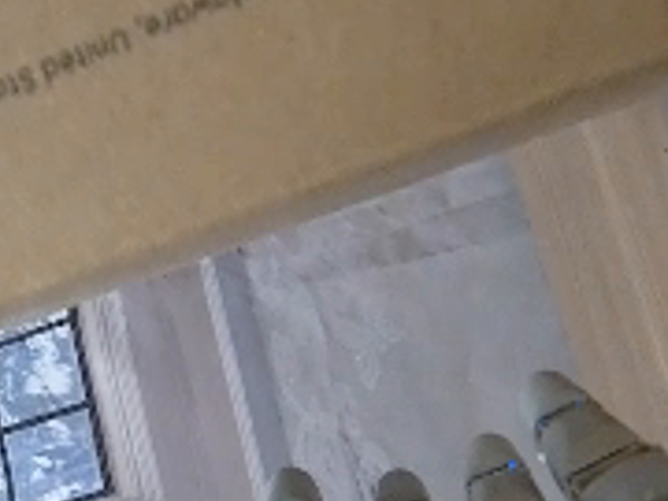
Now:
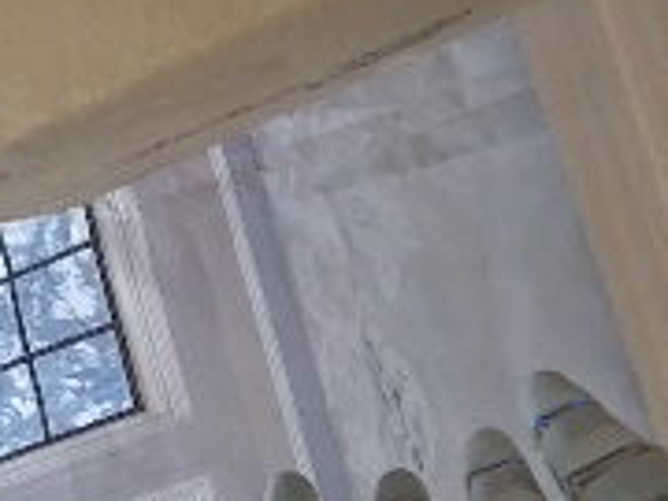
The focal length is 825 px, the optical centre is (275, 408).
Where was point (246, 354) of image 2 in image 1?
[222, 440]
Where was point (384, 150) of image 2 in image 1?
[366, 243]
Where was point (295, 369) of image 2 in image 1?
[271, 458]
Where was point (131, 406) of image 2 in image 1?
[101, 488]
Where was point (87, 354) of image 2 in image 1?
[59, 432]
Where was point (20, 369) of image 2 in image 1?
out of view
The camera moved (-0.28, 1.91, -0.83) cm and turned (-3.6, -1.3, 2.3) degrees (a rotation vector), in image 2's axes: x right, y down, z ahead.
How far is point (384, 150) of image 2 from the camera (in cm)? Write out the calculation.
Match in image 1: (366, 243)
Lens distortion: small, but non-square pixels can throw off triangulation
Estimated depth ≈ 53.5 cm
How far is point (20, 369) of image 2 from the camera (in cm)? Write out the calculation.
Match in image 1: out of view, so can't triangulate
Estimated depth ≈ 57.4 cm
